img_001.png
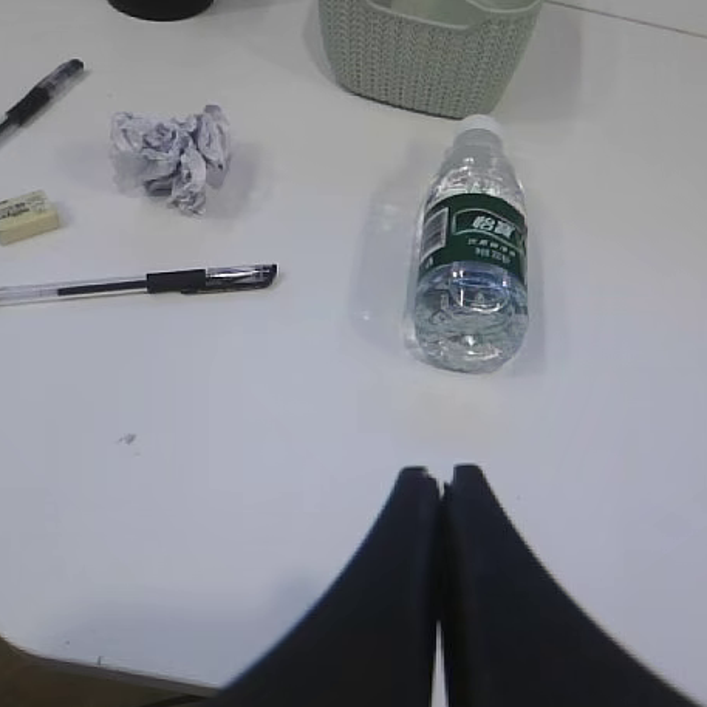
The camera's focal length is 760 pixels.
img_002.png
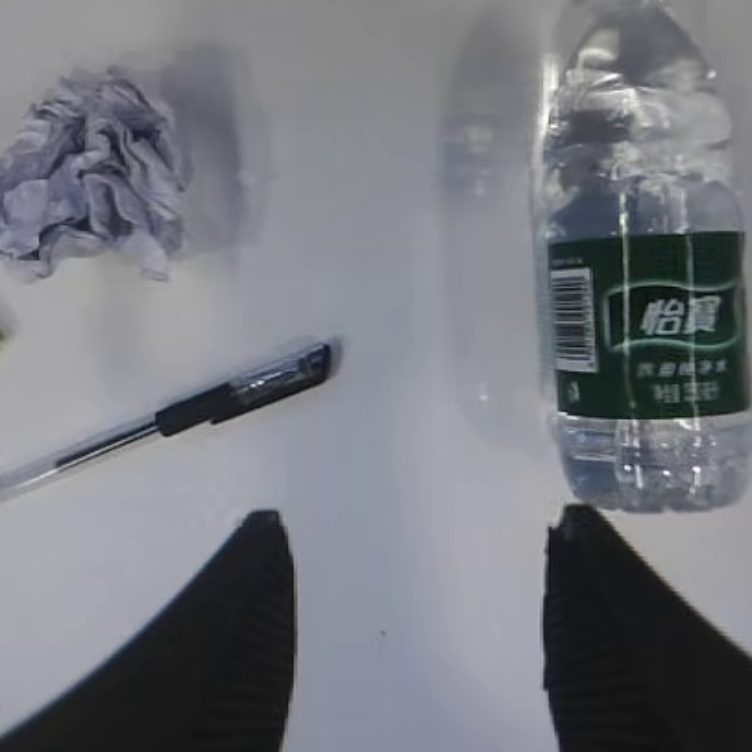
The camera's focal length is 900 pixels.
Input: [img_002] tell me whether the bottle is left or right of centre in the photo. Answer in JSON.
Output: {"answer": "right"}
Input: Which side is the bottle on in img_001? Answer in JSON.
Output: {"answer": "right"}
